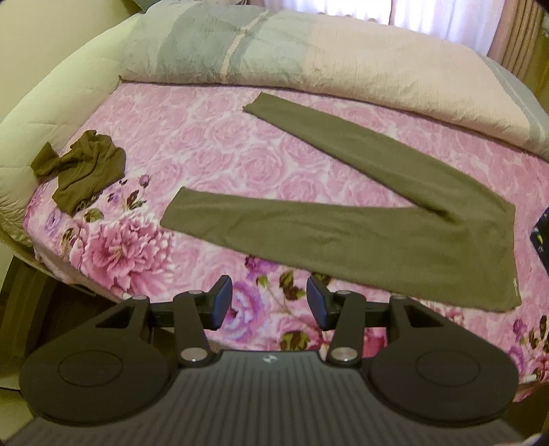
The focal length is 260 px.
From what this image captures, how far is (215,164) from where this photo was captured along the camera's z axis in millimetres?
603

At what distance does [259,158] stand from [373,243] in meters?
0.328

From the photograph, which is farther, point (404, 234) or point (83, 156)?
point (83, 156)

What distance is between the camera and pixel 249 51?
73.9cm

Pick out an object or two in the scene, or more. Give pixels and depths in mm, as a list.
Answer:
- crumpled garment [86, 168]: 608 mm

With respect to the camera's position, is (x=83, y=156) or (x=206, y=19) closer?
(x=83, y=156)

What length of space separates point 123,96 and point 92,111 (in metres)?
0.167

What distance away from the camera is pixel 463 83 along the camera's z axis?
24.58 inches

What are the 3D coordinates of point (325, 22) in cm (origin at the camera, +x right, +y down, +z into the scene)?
(23.4, -86.5, 86.4)

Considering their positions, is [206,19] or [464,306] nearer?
[464,306]

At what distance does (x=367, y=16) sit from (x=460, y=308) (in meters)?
1.819

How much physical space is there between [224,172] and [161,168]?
17.4 cm

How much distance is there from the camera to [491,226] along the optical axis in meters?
0.446

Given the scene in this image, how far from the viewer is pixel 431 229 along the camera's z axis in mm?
463

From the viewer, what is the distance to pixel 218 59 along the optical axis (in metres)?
0.734

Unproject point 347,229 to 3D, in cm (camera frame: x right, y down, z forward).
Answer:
(14.8, 2.1, 48.6)

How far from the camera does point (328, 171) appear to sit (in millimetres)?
581

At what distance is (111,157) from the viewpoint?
621 mm
